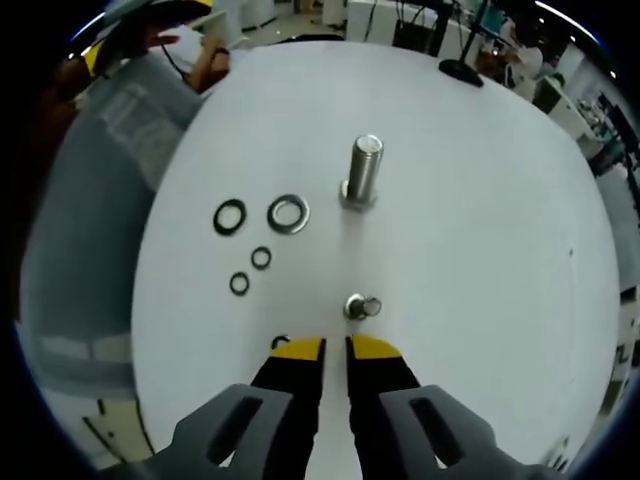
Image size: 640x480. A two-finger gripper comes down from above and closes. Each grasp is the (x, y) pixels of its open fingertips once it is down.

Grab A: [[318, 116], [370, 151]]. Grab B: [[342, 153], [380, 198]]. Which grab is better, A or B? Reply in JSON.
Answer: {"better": "B", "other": "finger_hits_object"}

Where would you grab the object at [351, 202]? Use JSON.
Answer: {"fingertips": [[336, 162], [389, 187]]}

